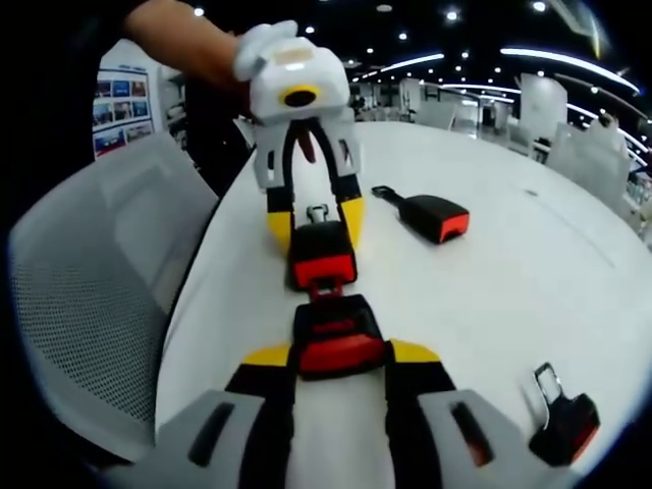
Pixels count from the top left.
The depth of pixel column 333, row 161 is 0.175 meters.
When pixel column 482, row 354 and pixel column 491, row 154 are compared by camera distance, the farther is pixel column 491, row 154.
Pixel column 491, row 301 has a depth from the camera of 0.133 meters.
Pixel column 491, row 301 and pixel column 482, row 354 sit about 0.050 meters from each other.
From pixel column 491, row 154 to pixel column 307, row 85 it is 0.771 meters.
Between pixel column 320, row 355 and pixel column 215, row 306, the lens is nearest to pixel column 320, row 355.
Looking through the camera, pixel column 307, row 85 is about 0.111 meters away.
